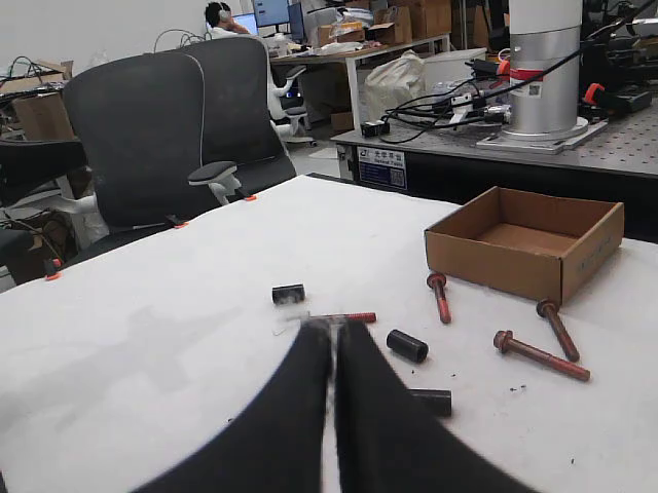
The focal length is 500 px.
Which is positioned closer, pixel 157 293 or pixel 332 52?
pixel 157 293

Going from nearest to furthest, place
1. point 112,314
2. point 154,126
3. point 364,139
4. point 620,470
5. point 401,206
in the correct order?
point 620,470
point 112,314
point 401,206
point 364,139
point 154,126

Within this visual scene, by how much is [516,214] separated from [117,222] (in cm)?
105.8

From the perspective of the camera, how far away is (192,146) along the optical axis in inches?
52.89

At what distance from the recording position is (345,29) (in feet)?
11.042

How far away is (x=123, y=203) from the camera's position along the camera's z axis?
1.317 m

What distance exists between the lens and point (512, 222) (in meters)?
0.652

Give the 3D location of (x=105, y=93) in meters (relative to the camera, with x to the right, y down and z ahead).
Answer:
(-0.559, -0.324, 1.253)

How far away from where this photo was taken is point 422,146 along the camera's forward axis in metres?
0.979

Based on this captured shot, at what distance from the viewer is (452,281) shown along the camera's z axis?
536 mm

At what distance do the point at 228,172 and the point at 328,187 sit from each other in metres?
0.237

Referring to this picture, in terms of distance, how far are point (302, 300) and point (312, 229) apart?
0.204 meters

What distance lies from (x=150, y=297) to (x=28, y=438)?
22.6cm

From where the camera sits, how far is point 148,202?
1326 mm

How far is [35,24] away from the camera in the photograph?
3.129 m

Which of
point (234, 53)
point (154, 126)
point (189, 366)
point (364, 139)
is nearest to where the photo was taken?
point (189, 366)

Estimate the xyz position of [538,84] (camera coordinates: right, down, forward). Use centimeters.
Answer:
(31.4, -21.5, 77.7)

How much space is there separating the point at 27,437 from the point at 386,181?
80.8 centimetres

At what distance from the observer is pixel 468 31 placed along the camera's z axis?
383.7 centimetres

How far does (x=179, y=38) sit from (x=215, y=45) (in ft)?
7.894

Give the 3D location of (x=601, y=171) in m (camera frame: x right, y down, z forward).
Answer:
(0.376, -0.076, 0.710)

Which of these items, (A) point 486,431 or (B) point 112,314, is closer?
(A) point 486,431

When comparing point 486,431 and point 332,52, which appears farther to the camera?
point 332,52
